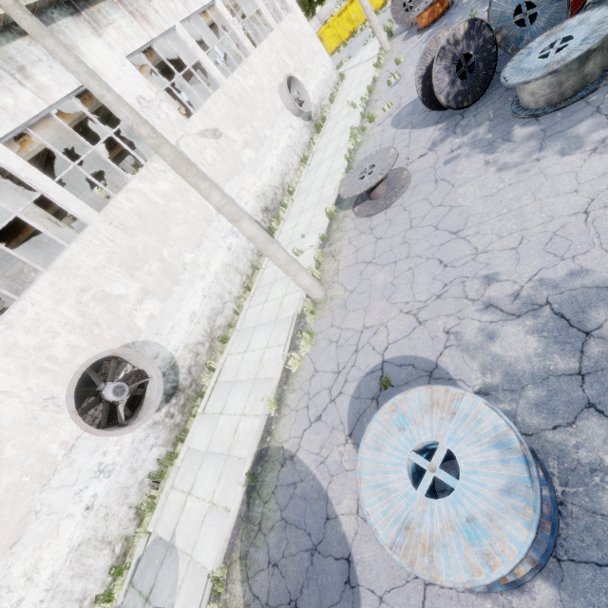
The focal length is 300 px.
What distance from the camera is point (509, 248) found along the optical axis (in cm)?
563

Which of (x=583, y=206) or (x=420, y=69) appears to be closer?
(x=583, y=206)

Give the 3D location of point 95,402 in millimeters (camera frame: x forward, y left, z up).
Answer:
(8250, 5659, -2668)

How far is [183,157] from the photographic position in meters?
6.25

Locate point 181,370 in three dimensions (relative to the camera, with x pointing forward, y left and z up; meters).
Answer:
(9.85, 3.96, -2.17)

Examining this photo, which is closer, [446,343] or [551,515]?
[551,515]

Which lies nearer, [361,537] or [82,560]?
[361,537]

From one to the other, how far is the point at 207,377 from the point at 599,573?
9.46 metres

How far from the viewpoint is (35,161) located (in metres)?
17.9

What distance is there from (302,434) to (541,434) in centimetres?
407

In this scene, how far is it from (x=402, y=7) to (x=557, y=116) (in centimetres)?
1821

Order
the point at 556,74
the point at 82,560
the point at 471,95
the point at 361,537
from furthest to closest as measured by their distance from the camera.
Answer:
the point at 471,95
the point at 82,560
the point at 556,74
the point at 361,537

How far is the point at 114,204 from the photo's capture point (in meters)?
9.42

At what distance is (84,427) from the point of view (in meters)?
7.21

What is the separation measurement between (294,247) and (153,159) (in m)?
5.84

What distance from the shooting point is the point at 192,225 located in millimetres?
11297

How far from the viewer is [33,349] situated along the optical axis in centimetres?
734

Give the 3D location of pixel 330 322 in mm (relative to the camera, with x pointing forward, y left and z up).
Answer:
(7824, -672, -477)

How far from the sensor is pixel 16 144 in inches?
406

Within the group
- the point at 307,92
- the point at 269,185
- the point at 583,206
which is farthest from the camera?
the point at 307,92

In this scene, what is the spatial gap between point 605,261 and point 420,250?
3.24 metres

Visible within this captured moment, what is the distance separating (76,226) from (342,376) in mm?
42808

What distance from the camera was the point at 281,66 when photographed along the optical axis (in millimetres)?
18078
